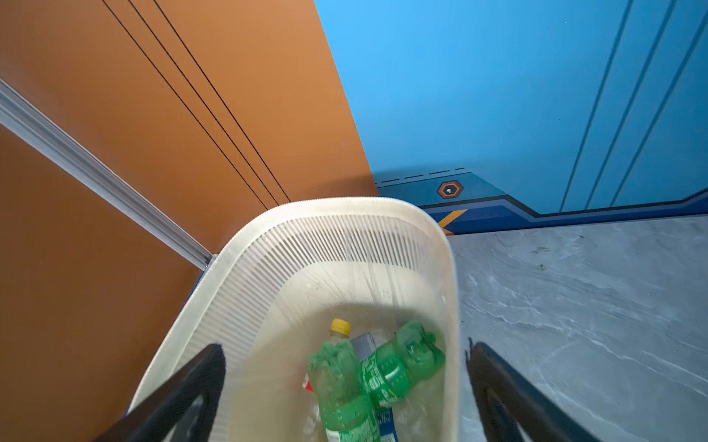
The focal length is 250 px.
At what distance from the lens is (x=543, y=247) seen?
452 millimetres

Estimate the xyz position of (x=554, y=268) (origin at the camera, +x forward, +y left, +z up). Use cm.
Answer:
(42.3, -35.7, -8.7)

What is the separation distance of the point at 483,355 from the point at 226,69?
44.5 cm

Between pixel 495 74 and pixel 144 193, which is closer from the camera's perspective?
pixel 495 74

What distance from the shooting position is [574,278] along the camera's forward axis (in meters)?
0.406

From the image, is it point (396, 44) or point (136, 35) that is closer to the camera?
point (396, 44)

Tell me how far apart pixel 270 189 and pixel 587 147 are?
1.833 feet

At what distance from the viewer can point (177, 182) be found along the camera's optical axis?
0.582m

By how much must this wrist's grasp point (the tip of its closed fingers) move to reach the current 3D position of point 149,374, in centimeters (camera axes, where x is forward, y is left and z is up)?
(11.7, 16.5, -7.7)

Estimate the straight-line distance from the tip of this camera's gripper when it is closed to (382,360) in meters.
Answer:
0.261

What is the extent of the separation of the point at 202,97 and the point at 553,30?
493 millimetres

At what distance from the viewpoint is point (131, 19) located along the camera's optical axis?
0.345m

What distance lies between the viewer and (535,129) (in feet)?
1.200

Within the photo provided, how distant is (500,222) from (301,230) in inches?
16.33

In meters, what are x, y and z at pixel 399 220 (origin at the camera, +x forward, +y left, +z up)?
(0.243, -0.053, -0.005)

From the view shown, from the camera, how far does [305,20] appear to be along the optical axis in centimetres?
31.4

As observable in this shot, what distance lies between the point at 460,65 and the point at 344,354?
38.3 cm

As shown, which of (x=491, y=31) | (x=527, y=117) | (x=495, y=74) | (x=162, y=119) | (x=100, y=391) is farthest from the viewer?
(x=100, y=391)

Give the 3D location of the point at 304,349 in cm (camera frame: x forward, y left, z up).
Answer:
(38.8, 6.4, -19.8)

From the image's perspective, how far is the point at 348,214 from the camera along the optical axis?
271mm

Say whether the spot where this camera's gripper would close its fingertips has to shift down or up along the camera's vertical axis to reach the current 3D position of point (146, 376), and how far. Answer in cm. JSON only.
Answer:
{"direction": "down", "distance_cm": 7.8}

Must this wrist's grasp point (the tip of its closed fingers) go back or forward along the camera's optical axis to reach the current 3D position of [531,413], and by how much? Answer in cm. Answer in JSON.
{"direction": "back", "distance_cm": 3.1}

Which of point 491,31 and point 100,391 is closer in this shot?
point 491,31

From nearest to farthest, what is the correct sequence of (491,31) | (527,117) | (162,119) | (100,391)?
(491,31) → (527,117) → (162,119) → (100,391)

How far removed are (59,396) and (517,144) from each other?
0.961 m

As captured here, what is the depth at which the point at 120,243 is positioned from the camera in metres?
0.621

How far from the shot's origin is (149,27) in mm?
349
